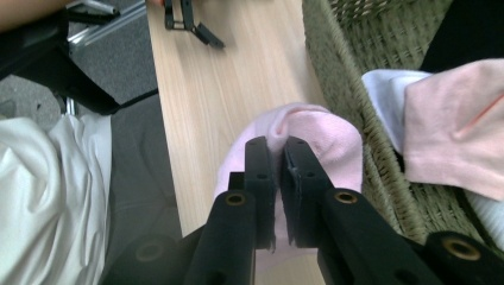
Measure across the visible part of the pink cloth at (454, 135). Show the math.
Real size ≈ 8.9 cm
Edges: (454, 69), (454, 184)
Apparent size = 184 − 69 = 115 px
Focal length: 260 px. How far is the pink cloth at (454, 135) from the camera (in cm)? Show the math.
Depth = focal length × real size ÷ apparent size = 260 × 8.9 ÷ 115 = 20.1 cm
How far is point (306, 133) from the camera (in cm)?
13.5
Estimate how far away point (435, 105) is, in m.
0.196
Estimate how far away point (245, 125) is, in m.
0.299
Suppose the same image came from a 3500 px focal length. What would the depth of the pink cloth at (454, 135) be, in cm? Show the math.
Depth = focal length × real size ÷ apparent size = 3500 × 8.9 ÷ 115 = 270.9 cm
